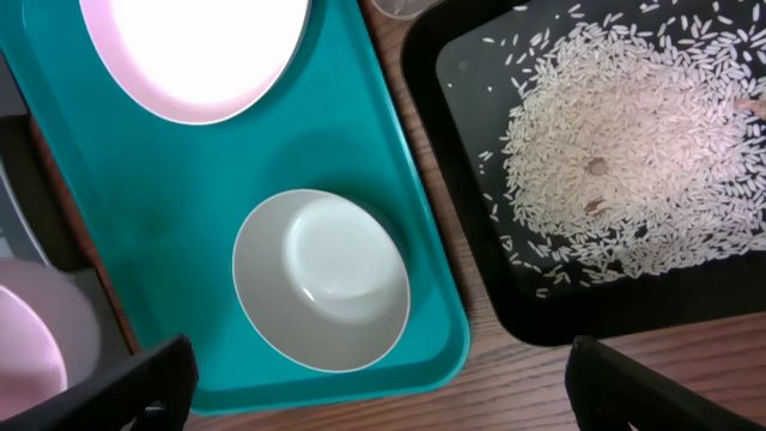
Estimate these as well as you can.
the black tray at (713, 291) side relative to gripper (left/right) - right
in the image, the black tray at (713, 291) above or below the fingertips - above
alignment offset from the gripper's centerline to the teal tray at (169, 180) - 18 centimeters to the left, 4 centimeters down
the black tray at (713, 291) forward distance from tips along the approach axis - 9 centimeters
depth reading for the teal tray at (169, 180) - 32 centimeters
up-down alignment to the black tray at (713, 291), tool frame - 5 centimeters down
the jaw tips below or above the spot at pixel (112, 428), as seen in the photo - above
